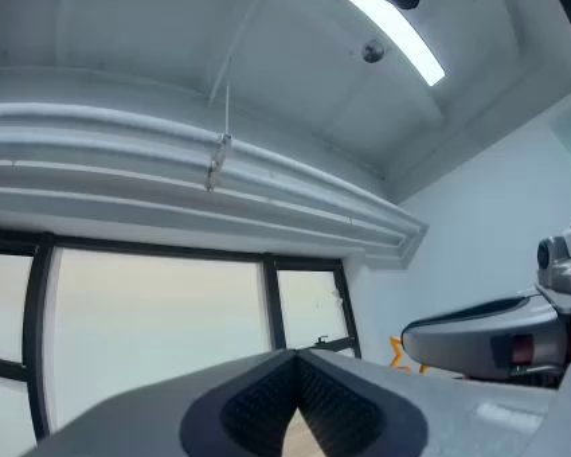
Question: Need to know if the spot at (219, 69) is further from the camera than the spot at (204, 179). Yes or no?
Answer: yes

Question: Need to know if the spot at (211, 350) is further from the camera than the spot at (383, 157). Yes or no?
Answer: no

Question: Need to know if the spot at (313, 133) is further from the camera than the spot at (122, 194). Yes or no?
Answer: yes

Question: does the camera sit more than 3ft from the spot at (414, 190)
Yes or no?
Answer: yes

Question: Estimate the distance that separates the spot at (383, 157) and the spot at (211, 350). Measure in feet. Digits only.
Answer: 10.0

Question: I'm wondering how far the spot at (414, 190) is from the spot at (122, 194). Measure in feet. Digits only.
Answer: 10.0

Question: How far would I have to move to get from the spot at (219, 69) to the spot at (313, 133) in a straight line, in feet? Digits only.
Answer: 3.9

